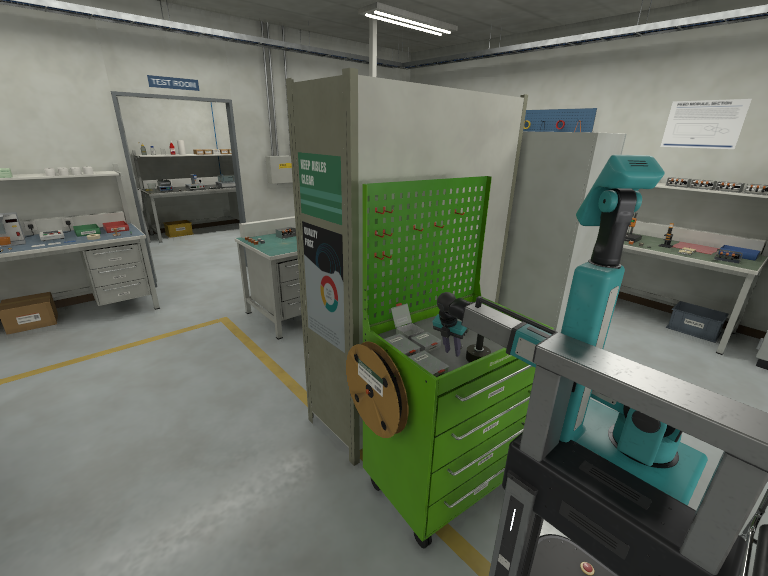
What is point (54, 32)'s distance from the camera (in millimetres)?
3420

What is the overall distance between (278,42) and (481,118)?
334.4 cm

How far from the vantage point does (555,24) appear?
170.62 inches

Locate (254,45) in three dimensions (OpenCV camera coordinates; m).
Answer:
(-1.446, -2.708, 4.275)

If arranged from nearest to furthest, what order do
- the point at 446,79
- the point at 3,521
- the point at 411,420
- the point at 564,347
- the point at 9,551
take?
the point at 564,347, the point at 411,420, the point at 9,551, the point at 3,521, the point at 446,79

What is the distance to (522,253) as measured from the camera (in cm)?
254.1

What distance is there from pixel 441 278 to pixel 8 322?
4010 mm

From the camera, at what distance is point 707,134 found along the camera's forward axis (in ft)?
11.97

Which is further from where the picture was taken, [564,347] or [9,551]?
[9,551]

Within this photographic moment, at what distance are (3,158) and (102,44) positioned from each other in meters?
1.39

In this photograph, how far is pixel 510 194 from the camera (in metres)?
2.44

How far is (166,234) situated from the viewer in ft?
22.32

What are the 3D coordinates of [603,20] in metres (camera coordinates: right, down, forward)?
(2.325, -2.834, 4.055)

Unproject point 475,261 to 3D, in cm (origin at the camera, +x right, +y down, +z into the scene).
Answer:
(48.4, -14.0, 202.6)

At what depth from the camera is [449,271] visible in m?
1.93

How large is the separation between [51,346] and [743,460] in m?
4.39

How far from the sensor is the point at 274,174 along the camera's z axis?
5.01 m

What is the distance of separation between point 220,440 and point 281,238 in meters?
1.97

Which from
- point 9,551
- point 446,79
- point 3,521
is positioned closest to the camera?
point 9,551

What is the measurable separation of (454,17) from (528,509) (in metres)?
4.74

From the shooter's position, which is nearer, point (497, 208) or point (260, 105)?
point (497, 208)

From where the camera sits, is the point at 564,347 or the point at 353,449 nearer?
the point at 564,347

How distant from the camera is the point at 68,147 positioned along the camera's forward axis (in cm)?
370.8
